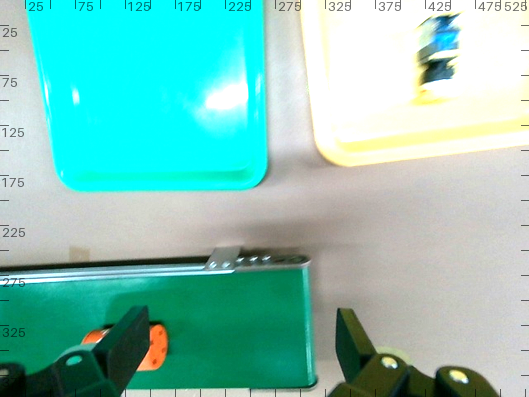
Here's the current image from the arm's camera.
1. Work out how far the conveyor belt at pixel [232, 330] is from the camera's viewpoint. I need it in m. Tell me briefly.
0.361m.
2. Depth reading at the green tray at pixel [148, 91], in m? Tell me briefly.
0.374m, roughly.
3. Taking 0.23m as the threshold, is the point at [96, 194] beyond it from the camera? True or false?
True
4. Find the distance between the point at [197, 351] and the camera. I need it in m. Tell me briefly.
0.370m.
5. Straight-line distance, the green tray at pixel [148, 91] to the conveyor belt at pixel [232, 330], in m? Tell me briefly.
roughly 0.293m
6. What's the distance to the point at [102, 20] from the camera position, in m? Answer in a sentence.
It's 0.359m away.
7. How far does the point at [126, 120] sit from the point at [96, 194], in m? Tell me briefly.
Around 0.105m, point to point.
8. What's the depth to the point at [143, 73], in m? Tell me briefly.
Somewhere near 0.370m.
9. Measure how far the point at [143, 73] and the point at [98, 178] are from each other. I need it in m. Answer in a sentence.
The distance is about 0.137m.
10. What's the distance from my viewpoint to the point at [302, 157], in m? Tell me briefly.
0.377m from the camera.
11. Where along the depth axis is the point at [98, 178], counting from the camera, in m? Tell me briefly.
Close to 0.389m.
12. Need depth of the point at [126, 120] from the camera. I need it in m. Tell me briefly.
Roughly 0.384m from the viewpoint.
